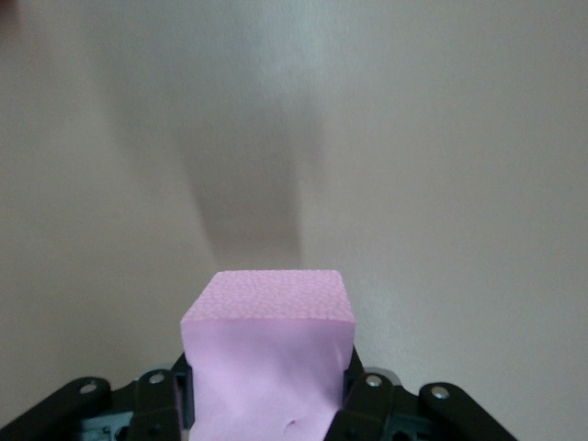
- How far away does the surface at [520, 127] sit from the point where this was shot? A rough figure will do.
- 25 cm
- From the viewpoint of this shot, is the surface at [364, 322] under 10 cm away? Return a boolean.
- false
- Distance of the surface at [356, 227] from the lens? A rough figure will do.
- 26 cm
